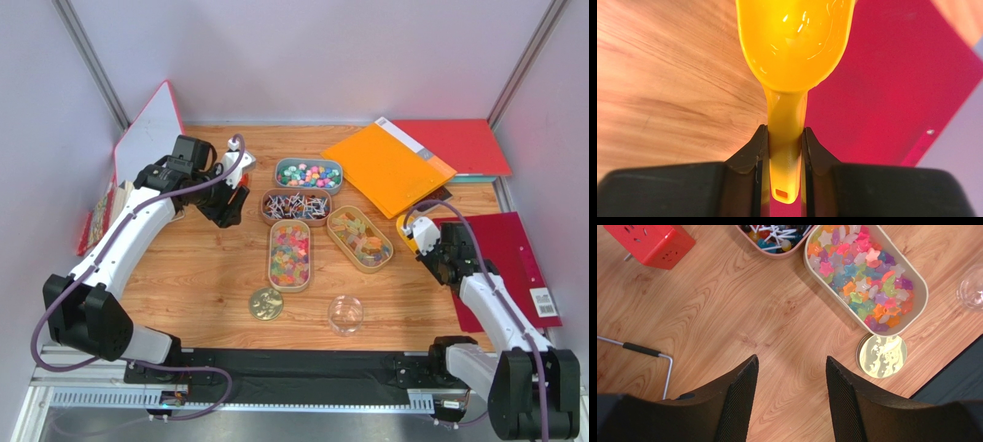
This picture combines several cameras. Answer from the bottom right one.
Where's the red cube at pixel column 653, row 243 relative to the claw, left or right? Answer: Looks like left.
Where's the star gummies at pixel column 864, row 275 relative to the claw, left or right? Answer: Looks like right.
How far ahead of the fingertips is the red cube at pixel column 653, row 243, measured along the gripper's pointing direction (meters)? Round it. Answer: About 0.15 meters, forward only.
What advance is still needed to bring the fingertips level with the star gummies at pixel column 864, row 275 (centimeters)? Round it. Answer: Looks like 17 centimeters.
